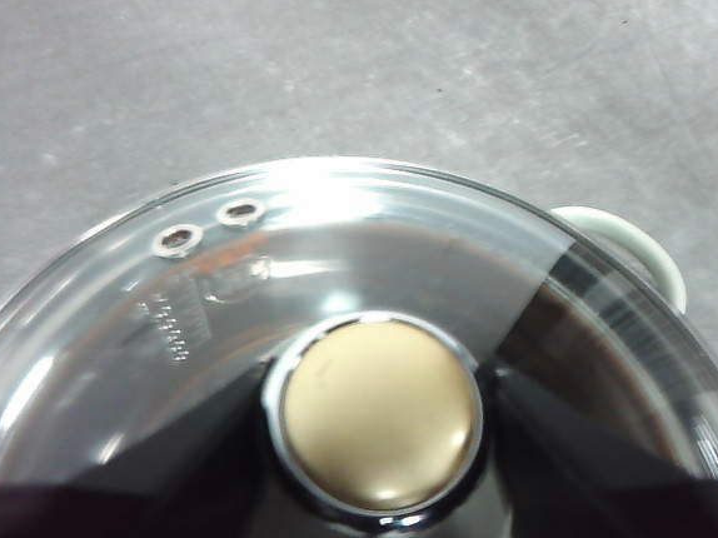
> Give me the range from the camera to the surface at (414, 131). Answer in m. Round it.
0.44 meters.
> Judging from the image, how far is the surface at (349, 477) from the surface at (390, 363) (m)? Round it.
0.02 meters.
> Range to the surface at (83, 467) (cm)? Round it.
18 centimeters.
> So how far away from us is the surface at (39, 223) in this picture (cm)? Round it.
37 centimeters.
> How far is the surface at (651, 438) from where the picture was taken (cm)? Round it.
18 centimeters.
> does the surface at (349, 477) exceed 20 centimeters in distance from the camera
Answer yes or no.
No.
